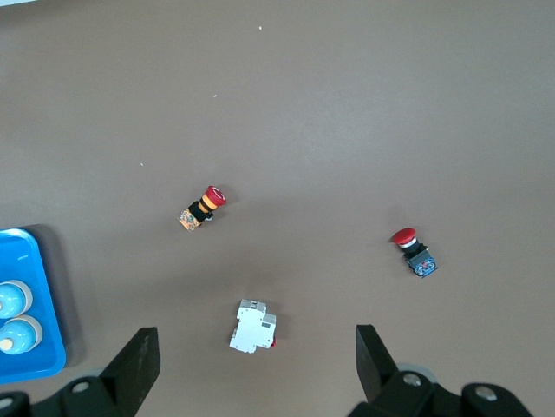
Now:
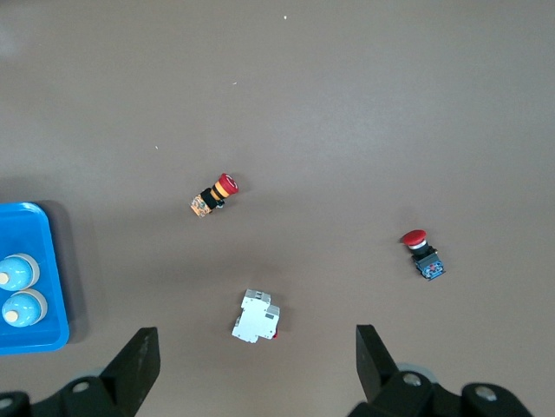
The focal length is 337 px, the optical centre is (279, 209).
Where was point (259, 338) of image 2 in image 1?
[257, 348]
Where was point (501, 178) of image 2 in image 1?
[485, 171]
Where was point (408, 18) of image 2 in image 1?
[381, 21]
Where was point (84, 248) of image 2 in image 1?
[76, 269]
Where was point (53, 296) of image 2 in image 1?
[47, 321]
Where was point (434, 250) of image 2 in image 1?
[425, 247]
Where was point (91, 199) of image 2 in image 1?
[80, 220]
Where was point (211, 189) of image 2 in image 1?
[198, 202]
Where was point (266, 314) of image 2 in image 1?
[262, 324]
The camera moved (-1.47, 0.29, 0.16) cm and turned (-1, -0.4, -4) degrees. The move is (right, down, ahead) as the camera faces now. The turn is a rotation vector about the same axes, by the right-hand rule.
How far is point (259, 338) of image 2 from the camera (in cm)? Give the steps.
Match in image 1: (257, 348)
Lens distortion: small
With the camera's turn undone = (257, 348) rotated by (1, 0.4, 4) degrees = (250, 339)
Shift in x = 250 - 259 = -9 px, too small to triangulate
Depth by eye: about 59.7 cm
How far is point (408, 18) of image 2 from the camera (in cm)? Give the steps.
Match in image 1: (381, 21)
Lens distortion: small
With the camera's turn undone = (381, 21) rotated by (1, 0.4, 4) degrees = (398, 21)
Shift in x = 398 - 408 = -10 px
Pixels from centre = 398 - 279 = 119 px
Depth = (focal length * move right - pixels from centre * move ahead) / shift = (337 * (-1.47) - 119 * 0.16) / (-10) = (-495.39 - 19.04) / (-10) = -514.43 / (-10) = 51.4 cm
